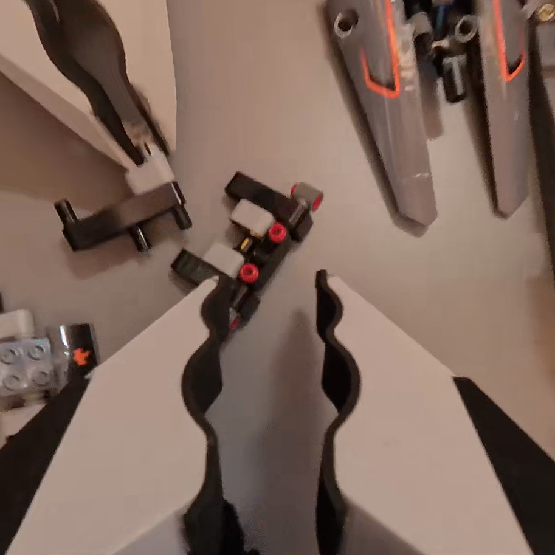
The estimated depth of the surface at (x=335, y=253) from the camera is 6.9 in.
Measured in 3D, the distance from the surface at (x=287, y=344) to the surface at (x=340, y=182) is 2.4 in.
Of the surface at (x=340, y=182) and the surface at (x=2, y=0), the more remote from the camera is the surface at (x=340, y=182).
From the viewpoint of this photo, the surface at (x=287, y=344) is 6.7 in away.
The estimated depth of the surface at (x=449, y=215) from the camera is 7.1 in.
